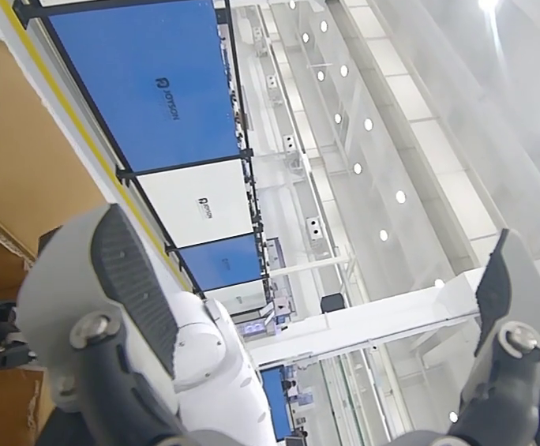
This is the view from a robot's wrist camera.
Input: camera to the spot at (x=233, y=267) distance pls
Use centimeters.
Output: 510.3 centimeters.
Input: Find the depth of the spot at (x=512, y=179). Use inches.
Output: 217.1 inches.
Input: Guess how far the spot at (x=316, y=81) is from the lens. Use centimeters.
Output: 871.8 centimeters.
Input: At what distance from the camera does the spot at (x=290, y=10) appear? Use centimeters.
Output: 884.5 centimeters.
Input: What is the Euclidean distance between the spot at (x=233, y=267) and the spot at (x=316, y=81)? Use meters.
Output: 5.553 meters.
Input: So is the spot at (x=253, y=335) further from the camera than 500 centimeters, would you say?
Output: Yes.
